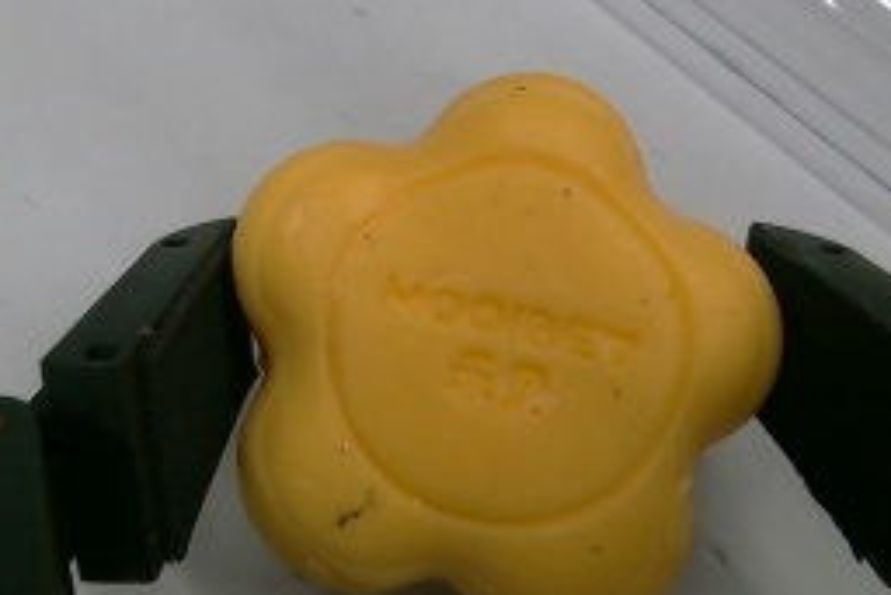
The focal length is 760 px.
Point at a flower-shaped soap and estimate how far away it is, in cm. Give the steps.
Position in the image: (516, 328)
Endpoints: (440, 577), (560, 80)
Apparent size = √((560 - 440)² + (577 - 80)²) = 511 px
Physical size ≈ 5.3 cm
Distance from the camera = focal length × physical size / apparent size = 760 × 5.3 / 511 = 7.9 cm
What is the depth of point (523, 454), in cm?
7.8
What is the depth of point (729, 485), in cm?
10.9
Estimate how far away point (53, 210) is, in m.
0.118
